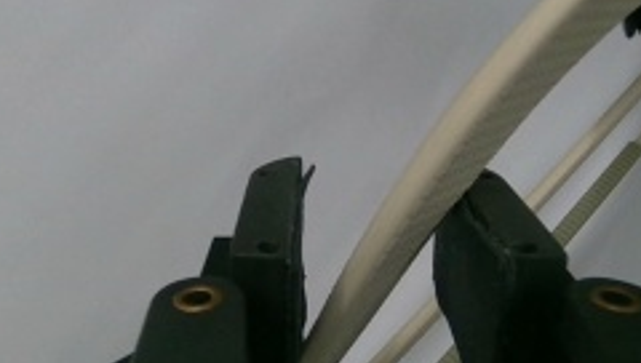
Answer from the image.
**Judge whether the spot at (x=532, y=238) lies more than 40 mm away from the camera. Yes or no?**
Yes

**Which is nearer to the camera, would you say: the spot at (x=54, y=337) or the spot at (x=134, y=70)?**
The nearer one is the spot at (x=54, y=337).

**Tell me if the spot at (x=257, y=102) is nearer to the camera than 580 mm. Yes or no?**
Yes

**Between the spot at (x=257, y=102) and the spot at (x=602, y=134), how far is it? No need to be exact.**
Around 144 mm.

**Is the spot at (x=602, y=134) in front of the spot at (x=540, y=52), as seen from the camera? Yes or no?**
No

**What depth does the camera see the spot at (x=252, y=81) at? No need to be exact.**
The depth is 263 mm.

